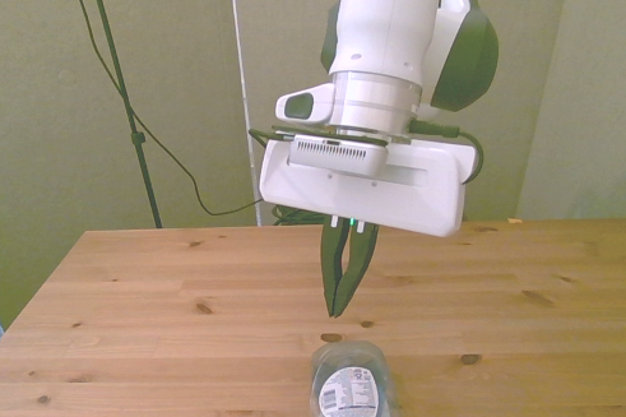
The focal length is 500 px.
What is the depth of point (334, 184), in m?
0.47
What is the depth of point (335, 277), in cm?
48.1
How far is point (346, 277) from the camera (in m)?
0.48
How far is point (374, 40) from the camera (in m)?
0.42
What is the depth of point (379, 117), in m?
0.42
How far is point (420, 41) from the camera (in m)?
0.43
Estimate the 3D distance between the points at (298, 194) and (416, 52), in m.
0.16
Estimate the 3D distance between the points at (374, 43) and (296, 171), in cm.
13.3
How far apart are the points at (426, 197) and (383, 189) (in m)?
0.04
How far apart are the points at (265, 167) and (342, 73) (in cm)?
11.9
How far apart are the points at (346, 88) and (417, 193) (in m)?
0.11
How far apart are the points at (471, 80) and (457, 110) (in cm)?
4.0
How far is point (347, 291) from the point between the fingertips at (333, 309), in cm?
2.5
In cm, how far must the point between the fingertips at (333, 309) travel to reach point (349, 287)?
2.8
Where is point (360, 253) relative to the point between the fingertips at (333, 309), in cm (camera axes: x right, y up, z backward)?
2.4, 5.5, 2.5
